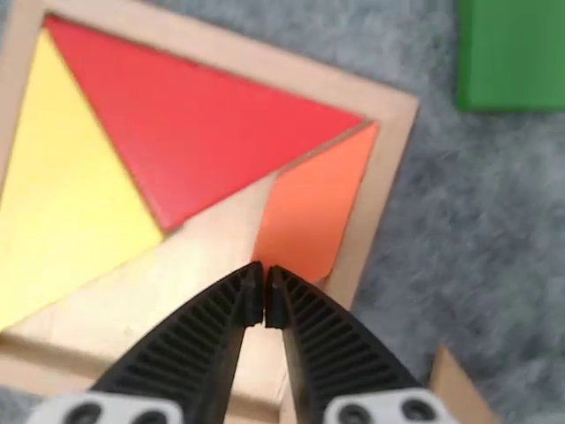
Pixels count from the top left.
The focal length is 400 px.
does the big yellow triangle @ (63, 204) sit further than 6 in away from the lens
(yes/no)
No.

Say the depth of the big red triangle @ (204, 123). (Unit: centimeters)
12.0 cm.

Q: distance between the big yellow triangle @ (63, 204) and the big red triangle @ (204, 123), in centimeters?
4.9 cm.

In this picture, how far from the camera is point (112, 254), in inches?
4.9 in.

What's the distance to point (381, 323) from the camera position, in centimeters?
13.7 cm.

